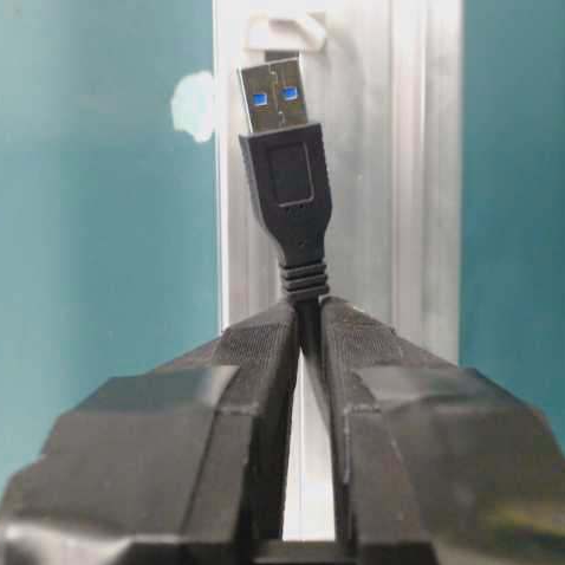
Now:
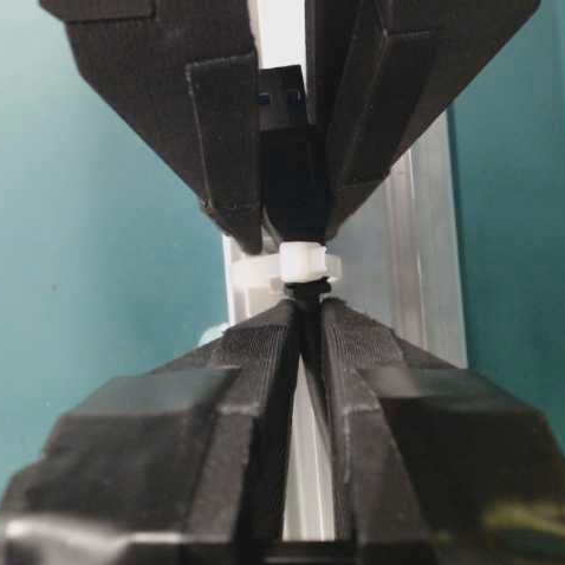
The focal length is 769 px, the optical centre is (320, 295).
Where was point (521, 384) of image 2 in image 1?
[507, 168]
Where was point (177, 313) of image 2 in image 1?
[155, 55]
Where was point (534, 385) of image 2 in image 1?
[519, 171]
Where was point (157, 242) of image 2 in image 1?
out of view
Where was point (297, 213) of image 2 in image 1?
moved
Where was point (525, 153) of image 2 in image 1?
out of view
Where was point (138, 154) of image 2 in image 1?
out of view
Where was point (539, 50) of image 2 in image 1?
out of view
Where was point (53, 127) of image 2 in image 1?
out of view
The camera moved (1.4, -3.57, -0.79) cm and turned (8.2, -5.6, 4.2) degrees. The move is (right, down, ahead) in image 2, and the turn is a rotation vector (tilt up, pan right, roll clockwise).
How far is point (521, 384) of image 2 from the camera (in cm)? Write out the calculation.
Same point in image 1: (507, 168)
Lens distortion: small
Without the rotation = (507, 168) rotated by (-8.2, 5.6, -4.2) degrees = (579, 261)
Parallax in y = 261 - 384 = -123 px
Pixels from centre = 261 - 295 = -34 px
Depth = (focal length · move down - pixels from centre · move ahead) / parallax = (769 · (-3.57) - (-34) · (-0.79)) / (-123) = (-2745.33 - 26.86) / (-123) = -2772.19 / (-123) = 22.5 cm
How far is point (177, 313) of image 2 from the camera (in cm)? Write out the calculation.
Same point in image 1: (155, 55)
Lens distortion: small
Without the rotation = (155, 55) rotated by (-8.2, 5.6, -4.2) degrees = (224, 184)
Parallax in y = 184 - 313 = -129 px
Pixels from centre = 184 - 295 = -111 px
Depth = (focal length · move down - pixels from centre · move ahead) / parallax = (769 · (-3.57) - (-111) · (-0.79)) / (-129) = (-2745.33 - 87.69) / (-129) = -2833.02 / (-129) = 22.0 cm
